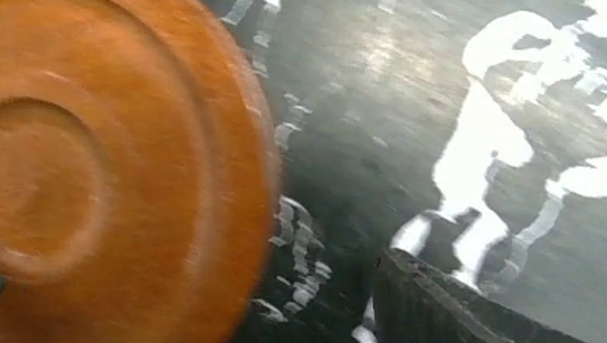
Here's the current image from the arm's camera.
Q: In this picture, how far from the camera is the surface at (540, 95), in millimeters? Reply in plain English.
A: In this image, the depth of the surface at (540, 95) is roughly 169 millimeters.
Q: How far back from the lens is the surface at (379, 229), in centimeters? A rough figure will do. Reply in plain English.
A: The z-distance from the camera to the surface at (379, 229) is 17 centimeters.
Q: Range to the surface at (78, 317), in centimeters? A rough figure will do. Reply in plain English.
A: The surface at (78, 317) has a depth from the camera of 14 centimeters.
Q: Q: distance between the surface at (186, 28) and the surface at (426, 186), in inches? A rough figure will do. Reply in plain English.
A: The Euclidean distance from the surface at (186, 28) to the surface at (426, 186) measures 3 inches.
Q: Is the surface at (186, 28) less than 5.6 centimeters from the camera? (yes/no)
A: no
